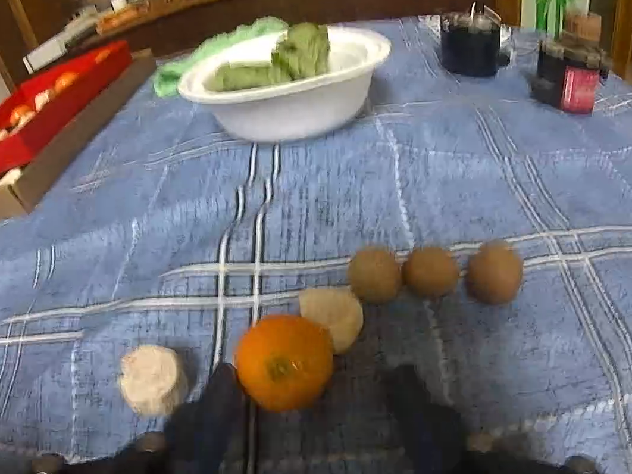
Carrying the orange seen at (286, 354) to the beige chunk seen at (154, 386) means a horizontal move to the left in the frame.
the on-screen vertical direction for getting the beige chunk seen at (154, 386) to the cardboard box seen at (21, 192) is up
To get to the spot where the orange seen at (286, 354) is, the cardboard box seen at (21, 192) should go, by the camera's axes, 25.9 cm to the right, 10.6 cm down and 13.8 cm back.
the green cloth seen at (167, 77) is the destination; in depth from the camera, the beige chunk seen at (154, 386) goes farther
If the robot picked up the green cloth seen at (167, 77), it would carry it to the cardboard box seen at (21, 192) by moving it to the left in the frame.
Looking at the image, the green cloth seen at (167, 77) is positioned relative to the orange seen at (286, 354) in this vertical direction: up.
